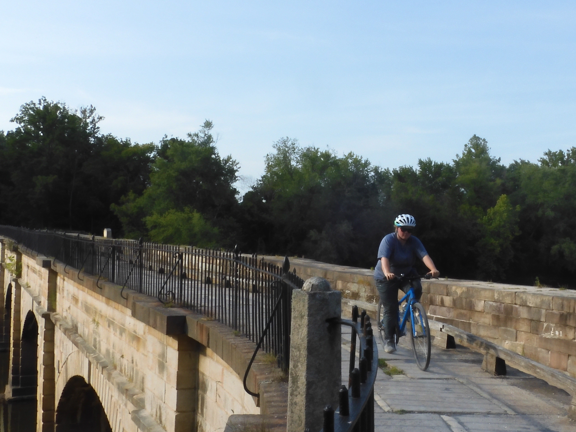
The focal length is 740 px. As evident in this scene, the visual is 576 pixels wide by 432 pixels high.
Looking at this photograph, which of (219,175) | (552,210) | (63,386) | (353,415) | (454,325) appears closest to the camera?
(353,415)

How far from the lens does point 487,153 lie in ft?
209

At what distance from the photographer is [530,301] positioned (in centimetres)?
1034

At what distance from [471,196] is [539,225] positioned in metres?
5.75

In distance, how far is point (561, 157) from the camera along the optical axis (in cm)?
6939

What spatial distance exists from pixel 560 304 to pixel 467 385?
3.64 m

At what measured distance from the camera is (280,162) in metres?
52.7

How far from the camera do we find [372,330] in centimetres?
324

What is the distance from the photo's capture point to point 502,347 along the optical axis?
26.4 feet

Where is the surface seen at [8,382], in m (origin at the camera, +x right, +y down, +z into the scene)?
(-9.74, 5.85, 27.06)

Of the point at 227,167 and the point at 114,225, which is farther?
the point at 114,225

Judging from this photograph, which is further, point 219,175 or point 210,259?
point 219,175

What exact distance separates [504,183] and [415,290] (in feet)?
175

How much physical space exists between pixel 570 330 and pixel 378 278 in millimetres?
3833

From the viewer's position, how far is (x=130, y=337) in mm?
10115

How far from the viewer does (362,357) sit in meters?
2.70

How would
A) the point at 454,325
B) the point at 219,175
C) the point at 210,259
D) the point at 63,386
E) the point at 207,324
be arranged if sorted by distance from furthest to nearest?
the point at 219,175, the point at 63,386, the point at 454,325, the point at 210,259, the point at 207,324

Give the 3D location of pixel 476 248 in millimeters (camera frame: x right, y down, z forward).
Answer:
(13141, 2251, 50825)

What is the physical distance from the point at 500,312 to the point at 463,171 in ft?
159

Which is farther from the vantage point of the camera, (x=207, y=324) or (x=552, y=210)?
(x=552, y=210)

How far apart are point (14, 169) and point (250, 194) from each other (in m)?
24.3

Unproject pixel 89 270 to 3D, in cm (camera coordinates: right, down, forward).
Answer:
(-347, 96, 1349)

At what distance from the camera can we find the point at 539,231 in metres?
55.4
